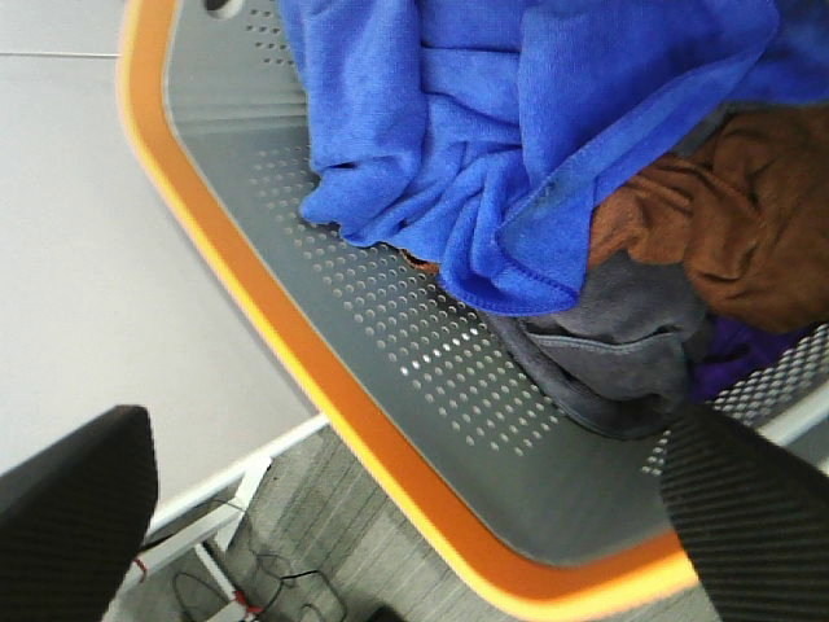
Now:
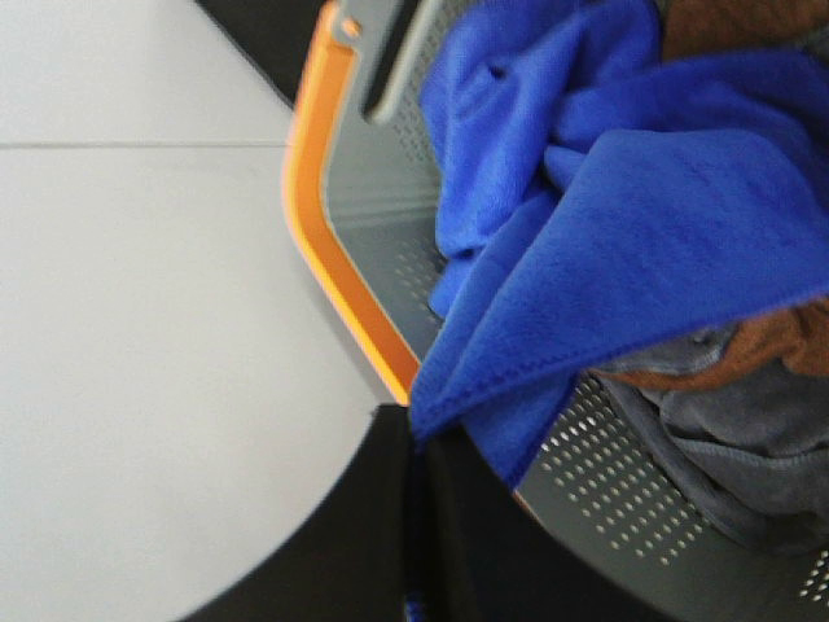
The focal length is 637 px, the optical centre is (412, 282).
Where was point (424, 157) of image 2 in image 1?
[279, 58]
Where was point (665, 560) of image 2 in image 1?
[519, 451]
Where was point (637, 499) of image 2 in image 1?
[495, 395]
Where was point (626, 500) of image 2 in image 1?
[483, 397]
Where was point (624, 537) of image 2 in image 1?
[480, 431]
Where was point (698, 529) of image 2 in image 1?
[554, 420]
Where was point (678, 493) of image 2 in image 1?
[535, 387]
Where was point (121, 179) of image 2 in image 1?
out of view
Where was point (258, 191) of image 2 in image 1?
[107, 105]
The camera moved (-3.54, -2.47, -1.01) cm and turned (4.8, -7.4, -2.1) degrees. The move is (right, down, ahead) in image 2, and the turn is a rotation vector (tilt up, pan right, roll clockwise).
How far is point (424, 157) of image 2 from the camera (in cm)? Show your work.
Match in image 1: (279, 58)
Lens distortion: small
Without the rotation = (279, 58) rotated by (-4.8, 7.4, 2.1) degrees = (372, 117)
Disparity in x = 372 - 424 = -52 px
Pixels from centre = 372 - 412 = -40 px
Depth = (focal length × move right - pixels from centre × move ahead) / disparity = (637 × (-3.54) - (-40) × (-1.01)) / (-52) = (-2254.98 - 40.4) / (-52) = -2295.38 / (-52) = 44.1 cm
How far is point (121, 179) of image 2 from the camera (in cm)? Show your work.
Match in image 1: out of view, so can't triangulate
Depth by eye ≈ 50.3 cm
